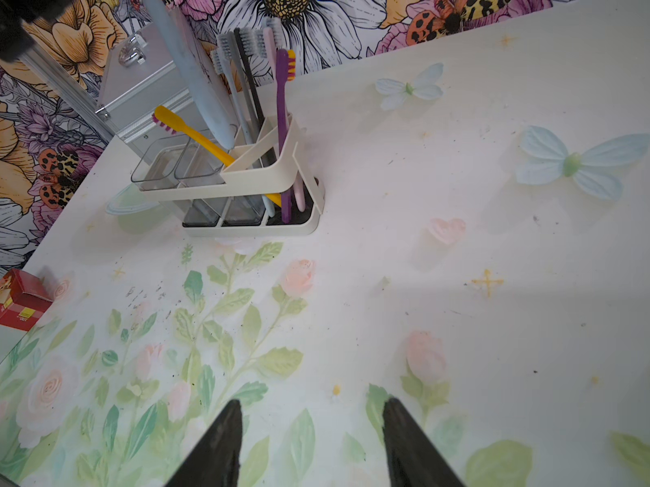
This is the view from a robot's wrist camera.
Operator: Relative move from jaws to the toothbrush holder @ x=257, y=182? [centimetres]
Robot: The end effector reaches the toothbrush holder @ x=257, y=182 with its fingertips after moving 6.1 centimetres to the left, 2.1 centimetres up and 23.4 centimetres forward.
